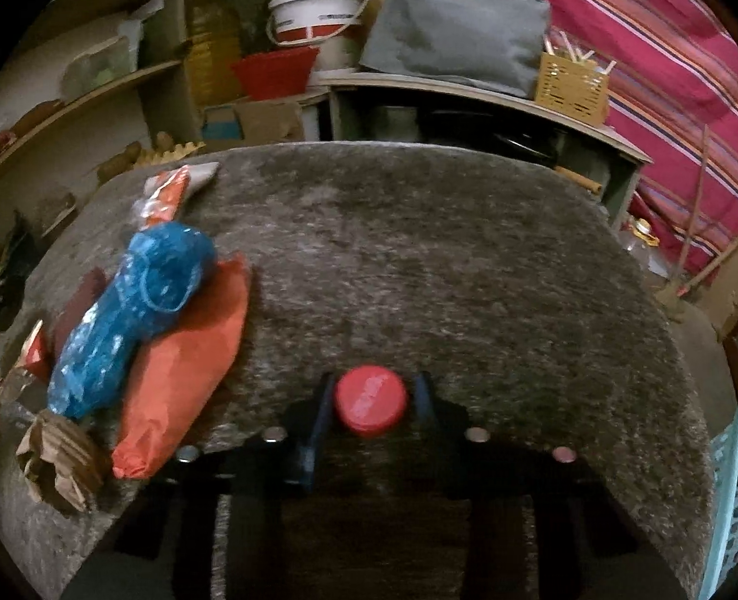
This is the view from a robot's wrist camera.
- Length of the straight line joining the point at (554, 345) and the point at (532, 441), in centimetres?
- Around 5.5 centimetres, point to point.
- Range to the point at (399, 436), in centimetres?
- Roughly 10.9 centimetres.
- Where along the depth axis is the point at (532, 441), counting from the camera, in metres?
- About 0.102 metres from the camera.
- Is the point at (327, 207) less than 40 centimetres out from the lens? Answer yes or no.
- Yes.
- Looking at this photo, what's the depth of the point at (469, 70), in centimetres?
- Roughly 49.9 centimetres from the viewpoint.
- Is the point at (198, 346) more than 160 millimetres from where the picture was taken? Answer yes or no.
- No.
